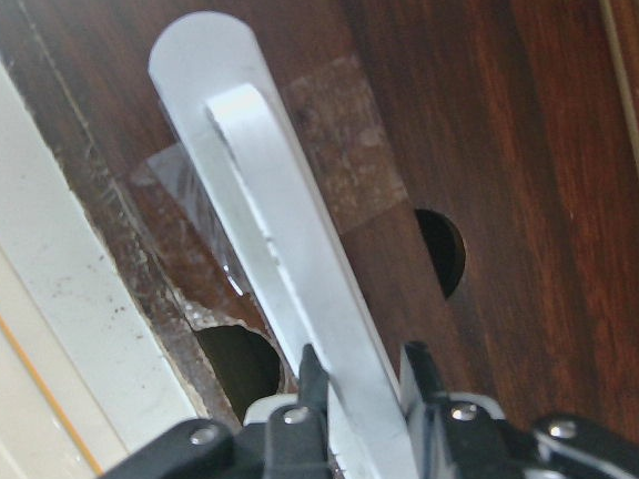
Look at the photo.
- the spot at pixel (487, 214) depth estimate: 19 cm.
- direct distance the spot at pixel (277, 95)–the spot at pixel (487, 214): 9 cm.
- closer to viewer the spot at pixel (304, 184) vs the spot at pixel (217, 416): The spot at pixel (304, 184).
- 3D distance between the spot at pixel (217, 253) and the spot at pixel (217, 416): 6 cm.
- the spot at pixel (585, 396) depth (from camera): 22 cm.
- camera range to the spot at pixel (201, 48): 14 cm.
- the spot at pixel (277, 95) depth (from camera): 14 cm.
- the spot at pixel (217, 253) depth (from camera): 16 cm.
